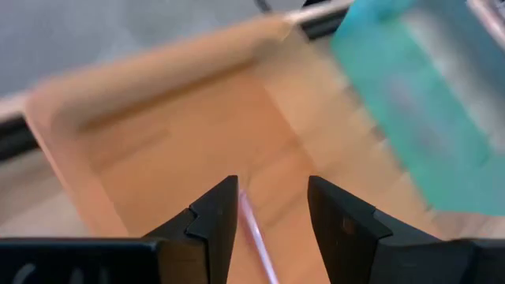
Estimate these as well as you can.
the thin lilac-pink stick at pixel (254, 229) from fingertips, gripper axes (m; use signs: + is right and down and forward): -0.010, 0.083, 0.079
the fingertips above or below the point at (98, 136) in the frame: below
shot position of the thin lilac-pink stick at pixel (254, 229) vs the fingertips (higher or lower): lower
